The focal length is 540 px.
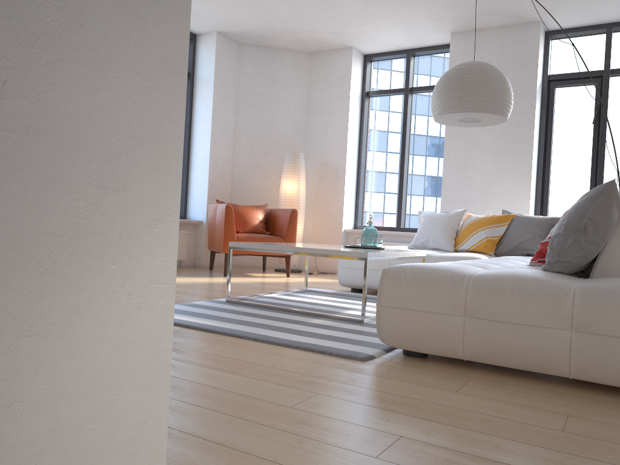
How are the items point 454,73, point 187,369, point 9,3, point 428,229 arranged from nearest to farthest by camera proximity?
1. point 9,3
2. point 187,369
3. point 454,73
4. point 428,229

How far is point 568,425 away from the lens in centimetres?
168

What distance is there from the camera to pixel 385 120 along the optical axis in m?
7.31

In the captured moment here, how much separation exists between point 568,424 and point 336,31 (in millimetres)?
5763

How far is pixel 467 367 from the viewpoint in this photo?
2.35 m

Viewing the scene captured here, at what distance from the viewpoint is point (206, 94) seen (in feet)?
22.5

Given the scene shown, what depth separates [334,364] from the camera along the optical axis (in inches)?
89.9

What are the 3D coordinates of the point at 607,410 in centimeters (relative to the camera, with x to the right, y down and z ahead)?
(103, 62, 186)

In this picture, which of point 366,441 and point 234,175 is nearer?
point 366,441

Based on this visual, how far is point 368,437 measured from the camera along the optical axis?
1.49 metres

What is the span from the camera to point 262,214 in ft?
21.2

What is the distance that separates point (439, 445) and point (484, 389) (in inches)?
25.7

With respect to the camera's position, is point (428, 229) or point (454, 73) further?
point (428, 229)

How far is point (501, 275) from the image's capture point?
2.28 m

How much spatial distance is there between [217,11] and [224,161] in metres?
1.84

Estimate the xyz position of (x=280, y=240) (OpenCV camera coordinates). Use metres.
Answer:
(-0.33, 0.09, 6.11)

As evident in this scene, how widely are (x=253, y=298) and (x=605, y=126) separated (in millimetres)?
4371

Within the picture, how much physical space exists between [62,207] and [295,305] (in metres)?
3.29

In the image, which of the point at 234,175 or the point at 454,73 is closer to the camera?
the point at 454,73

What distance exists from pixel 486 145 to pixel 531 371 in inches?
174

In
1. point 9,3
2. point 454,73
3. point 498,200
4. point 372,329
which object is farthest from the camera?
point 498,200

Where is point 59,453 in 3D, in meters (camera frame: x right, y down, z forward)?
(-0.30, 0.27, 0.65)

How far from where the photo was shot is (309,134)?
24.2 ft
